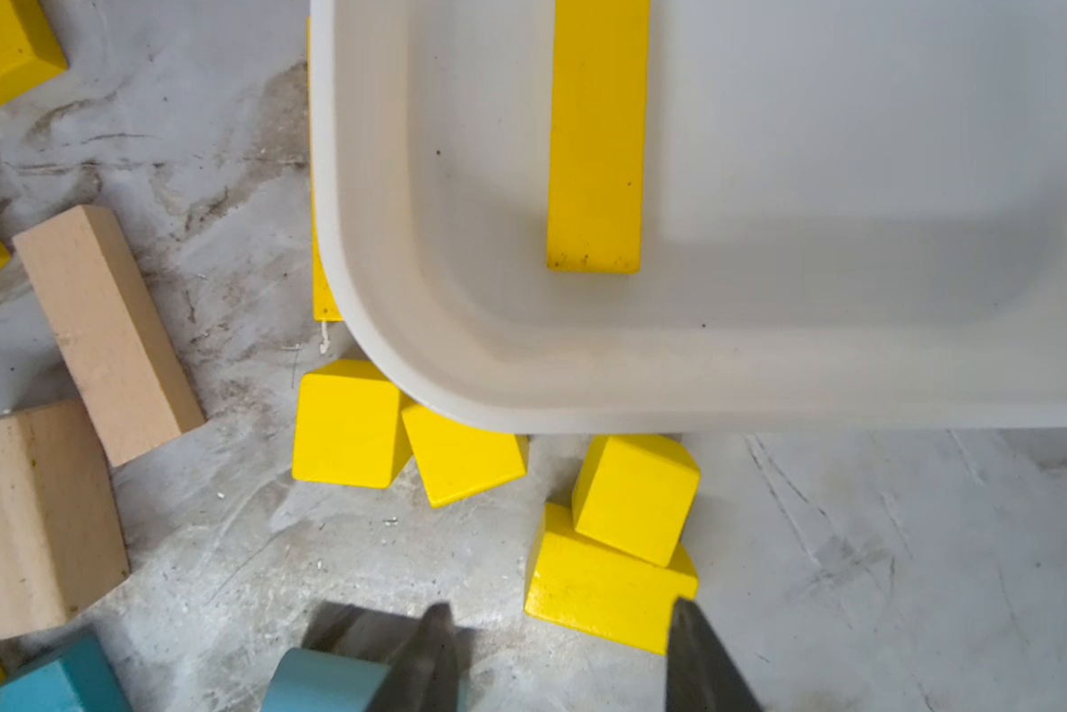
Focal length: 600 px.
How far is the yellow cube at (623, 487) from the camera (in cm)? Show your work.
Physical size ≈ 3.3 cm
Endpoints: (582, 472), (689, 512)
Size in pixels = √((689 - 582)² + (512 - 472)²) = 114 px
Distance from the camera = focal length · physical size / size in pixels = 600 · 3.3 / 114 = 17.4 cm
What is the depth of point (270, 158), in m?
0.20
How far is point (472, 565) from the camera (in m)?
0.21
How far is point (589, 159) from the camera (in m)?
0.18
